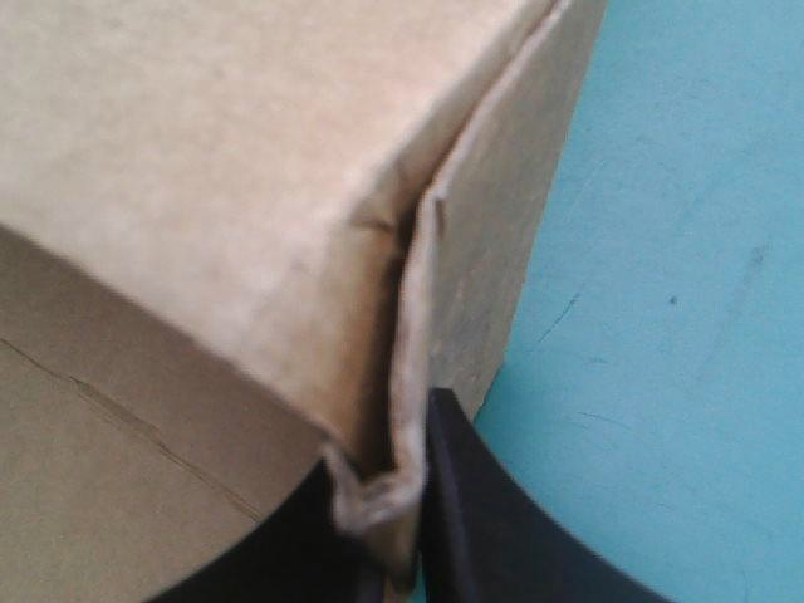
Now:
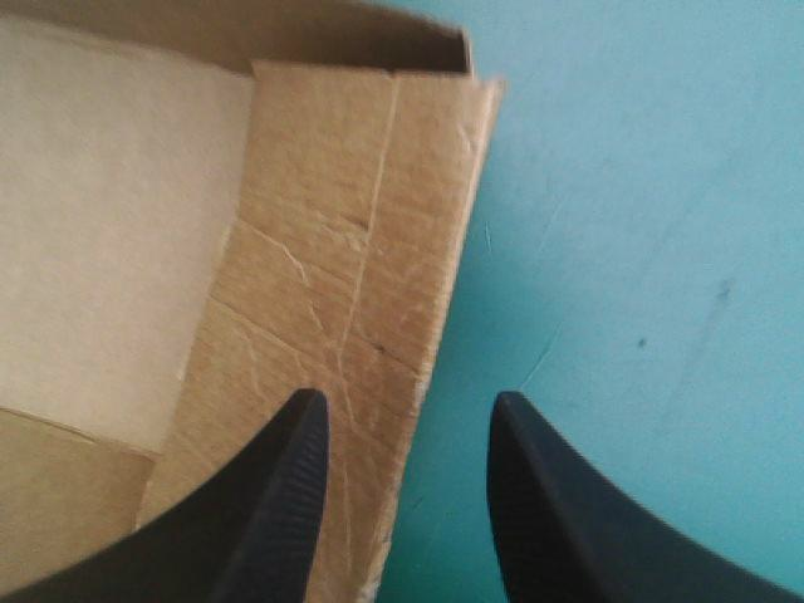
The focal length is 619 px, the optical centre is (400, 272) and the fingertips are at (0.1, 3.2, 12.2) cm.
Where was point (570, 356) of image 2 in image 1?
[599, 309]
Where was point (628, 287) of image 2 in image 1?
[660, 247]
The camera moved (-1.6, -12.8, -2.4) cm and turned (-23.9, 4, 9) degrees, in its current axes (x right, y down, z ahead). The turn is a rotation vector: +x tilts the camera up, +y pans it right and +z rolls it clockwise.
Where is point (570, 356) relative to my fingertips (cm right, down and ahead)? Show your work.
In image 1: (599, 309)
Lens distortion: small
With the camera's turn undone = (599, 309) rotated by (23.9, -4, -9) degrees = (547, 13)
Disparity in y = 13 - 356 = -343 px
Pixels from centre = 13 - 272 = -259 px
Depth = (focal length * move down - pixels from centre * move ahead) / disparity = (619 * (-12.8) - (-259) * (-2.4)) / (-343) = (-7923.2 - 621.6) / (-343) = -8544.8 / (-343) = 24.9 cm
Right of the camera = (x - centre x) * depth / focal length = (570 - 400) * 24.9 / 619 = 6.8 cm
Down from the camera = (y - centre y) * depth / focal length = (356 - 272) * 24.9 / 619 = 3.4 cm
Offset = (right, down, depth) - fingertips = (6.8, 3.4, 24.9) - (0.1, 3.2, 12.2) = (6.7, 0.2, 12.7) cm
Would closing now pinch that exact spot? no
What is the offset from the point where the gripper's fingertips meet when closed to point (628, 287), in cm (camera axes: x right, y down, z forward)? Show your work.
In image 1: (660, 247)
Lens distortion: small
With the camera's turn undone = (660, 247) rotated by (23.9, -4, -9) degrees = (610, -71)
Disparity in y = -71 - 287 = -358 px
Pixels from centre = -71 - 272 = -343 px
Depth = (focal length * move down - pixels from centre * move ahead) / disparity = (619 * (-12.8) - (-343) * (-2.4)) / (-358) = (-7923.2 - 823.2) / (-358) = -8746.4 / (-358) = 24.4 cm
Right of the camera = (x - centre x) * depth / focal length = (628 - 400) * 24.4 / 619 = 9.0 cm
Down from the camera = (y - centre y) * depth / focal length = (287 - 272) * 24.4 / 619 = 0.6 cm
Offset = (right, down, depth) - fingertips = (9.0, 0.6, 24.4) - (0.1, 3.2, 12.2) = (8.9, -2.6, 12.2) cm
Would closing now pinch that exact spot? no
